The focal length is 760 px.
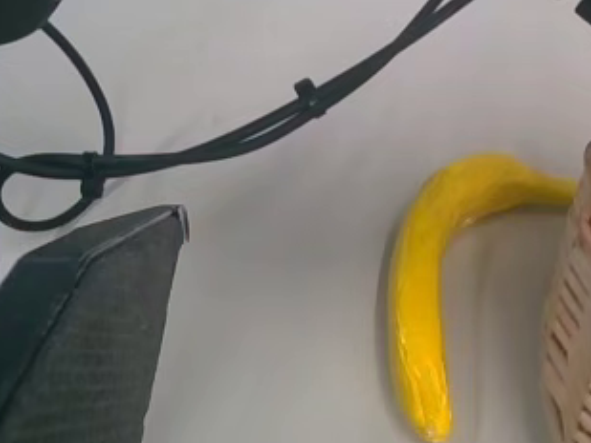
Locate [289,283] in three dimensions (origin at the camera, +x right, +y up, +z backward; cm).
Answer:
(-0.2, -2.6, -32.8)

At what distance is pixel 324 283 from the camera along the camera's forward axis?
32.5 cm

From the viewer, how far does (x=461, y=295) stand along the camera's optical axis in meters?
0.310

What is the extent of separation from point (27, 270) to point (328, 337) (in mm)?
235

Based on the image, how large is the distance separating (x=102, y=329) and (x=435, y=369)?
202mm

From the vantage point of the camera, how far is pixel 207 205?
36.6 centimetres

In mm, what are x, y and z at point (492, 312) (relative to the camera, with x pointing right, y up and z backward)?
(80, -37, -303)

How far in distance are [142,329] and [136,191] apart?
0.973ft

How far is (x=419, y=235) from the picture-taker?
0.983 ft

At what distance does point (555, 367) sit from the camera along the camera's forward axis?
0.248 m

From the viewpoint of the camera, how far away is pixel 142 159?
363 millimetres

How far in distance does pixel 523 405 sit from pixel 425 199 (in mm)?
91

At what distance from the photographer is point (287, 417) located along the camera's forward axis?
0.283 meters

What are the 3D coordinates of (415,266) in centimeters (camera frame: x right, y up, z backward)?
(4.6, -1.7, -29.0)

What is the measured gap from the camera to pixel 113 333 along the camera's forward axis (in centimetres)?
8.2

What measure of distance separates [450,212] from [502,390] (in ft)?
0.244

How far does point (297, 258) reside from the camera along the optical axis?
337 mm
